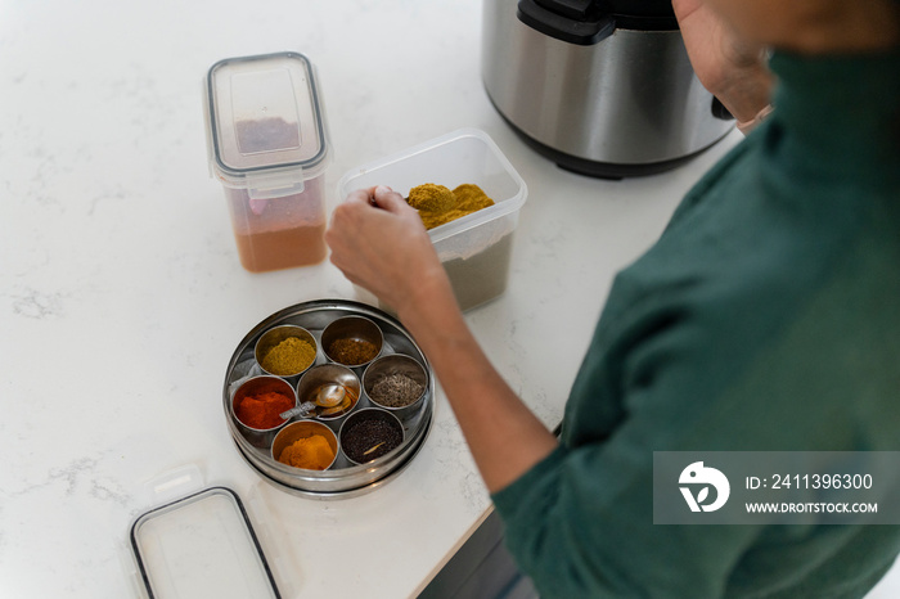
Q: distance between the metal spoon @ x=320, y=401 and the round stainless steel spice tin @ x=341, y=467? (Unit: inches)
2.6 in
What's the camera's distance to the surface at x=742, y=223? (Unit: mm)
736 mm
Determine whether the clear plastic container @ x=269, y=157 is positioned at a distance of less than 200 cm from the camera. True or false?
true
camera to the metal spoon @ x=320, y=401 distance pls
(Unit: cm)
106.6 cm
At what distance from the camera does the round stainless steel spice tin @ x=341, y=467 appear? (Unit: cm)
103.4 cm
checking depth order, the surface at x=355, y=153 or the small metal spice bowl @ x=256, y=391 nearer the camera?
the small metal spice bowl @ x=256, y=391
